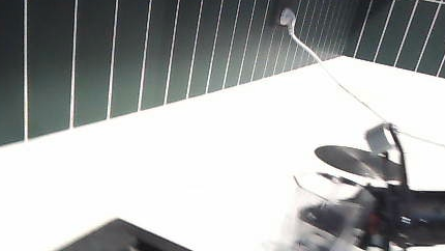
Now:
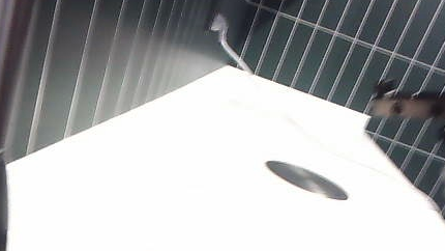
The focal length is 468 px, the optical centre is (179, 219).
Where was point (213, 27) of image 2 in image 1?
[282, 21]
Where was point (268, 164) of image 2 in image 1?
[317, 150]
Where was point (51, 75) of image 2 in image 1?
[35, 82]
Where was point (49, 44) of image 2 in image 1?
[25, 60]
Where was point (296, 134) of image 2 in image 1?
[388, 119]
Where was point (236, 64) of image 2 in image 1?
[351, 54]
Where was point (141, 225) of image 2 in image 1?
[128, 198]
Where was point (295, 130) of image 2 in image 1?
[391, 115]
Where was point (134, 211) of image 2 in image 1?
[130, 187]
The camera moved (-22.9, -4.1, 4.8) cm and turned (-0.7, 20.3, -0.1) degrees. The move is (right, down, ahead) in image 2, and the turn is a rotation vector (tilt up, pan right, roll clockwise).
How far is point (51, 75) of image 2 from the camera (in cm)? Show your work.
Same point in image 1: (35, 82)
Lens distortion: small
Corrected for the turn = (35, 82) rotated by (0.7, -20.3, 0.1) degrees = (-180, 47)
Disparity in x = -180 - 51 = -231 px
Pixels from centre = -180 - 179 = -359 px
Depth = (focal length · move right - pixels from centre · move ahead) / disparity = (468 · (-22.9) - (-359) · 4.8) / (-231) = (-10717.2 - (-1723.2)) / (-231) = -8994 / (-231) = 38.9 cm
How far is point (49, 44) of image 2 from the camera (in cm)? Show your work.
Same point in image 1: (25, 60)
Lens distortion: small
Corrected for the turn = (25, 60) rotated by (0.7, -20.3, 0.1) degrees = (-195, 18)
Disparity in x = -195 - 49 = -244 px
Pixels from centre = -195 - 179 = -374 px
Depth = (focal length · move right - pixels from centre · move ahead) / disparity = (468 · (-22.9) - (-374) · 4.8) / (-244) = (-10717.2 - (-1795.2)) / (-244) = -8922 / (-244) = 36.6 cm
